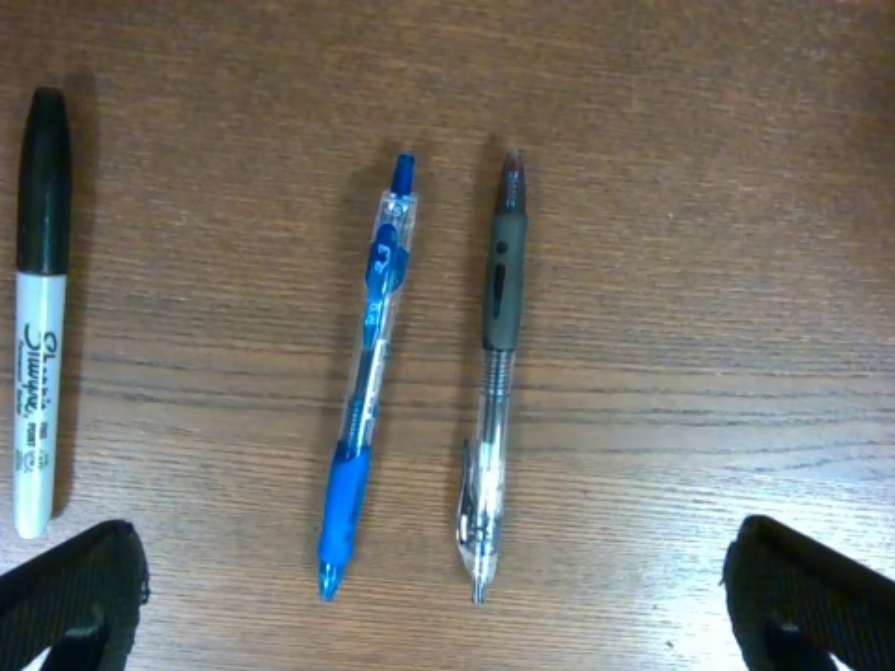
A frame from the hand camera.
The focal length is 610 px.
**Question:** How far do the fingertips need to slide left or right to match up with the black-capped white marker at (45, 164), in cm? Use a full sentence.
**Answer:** The left-right offset of the black-capped white marker with respect to the end effector is 10.8 centimeters left.

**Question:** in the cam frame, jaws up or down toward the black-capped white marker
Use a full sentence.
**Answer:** From the wrist cam's viewpoint, getting the tool on the black-capped white marker means going up.

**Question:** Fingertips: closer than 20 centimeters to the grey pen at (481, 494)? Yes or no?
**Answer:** yes

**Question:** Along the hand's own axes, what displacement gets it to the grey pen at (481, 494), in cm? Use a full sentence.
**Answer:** Using the gripper's own axes, the move from the fingertips to the grey pen at (481, 494) is 1.3 centimeters right, 5.7 centimeters down and 8.0 centimeters forward.

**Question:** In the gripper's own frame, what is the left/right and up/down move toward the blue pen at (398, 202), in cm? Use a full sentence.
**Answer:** To aim the arm at the blue pen at (398, 202), jog it 1.2 centimeters left and 3.1 centimeters up.

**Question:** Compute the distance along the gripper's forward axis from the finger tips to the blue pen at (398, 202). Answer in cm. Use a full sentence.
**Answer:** Depth-wise, along the approach, the blue pen at (398, 202) lies in front of the fingers by 9.9 centimeters.

